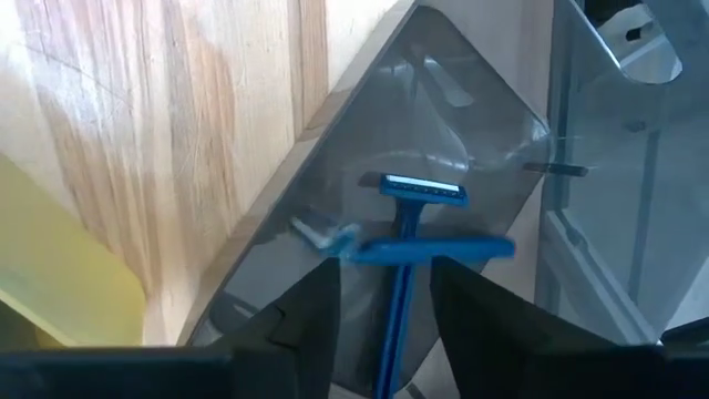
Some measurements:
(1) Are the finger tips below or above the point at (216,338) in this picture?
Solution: The finger tips appear above the point at (216,338) in the picture.
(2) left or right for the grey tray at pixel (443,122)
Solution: Hmm, right.
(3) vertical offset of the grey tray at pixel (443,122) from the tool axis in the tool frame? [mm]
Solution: The gripper should go 32 millimetres up.
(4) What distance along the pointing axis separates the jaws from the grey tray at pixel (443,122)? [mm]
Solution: 84 millimetres along the approach axis.
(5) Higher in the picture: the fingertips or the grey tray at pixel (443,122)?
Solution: In the picture, the grey tray at pixel (443,122) appears higher than the fingertips.
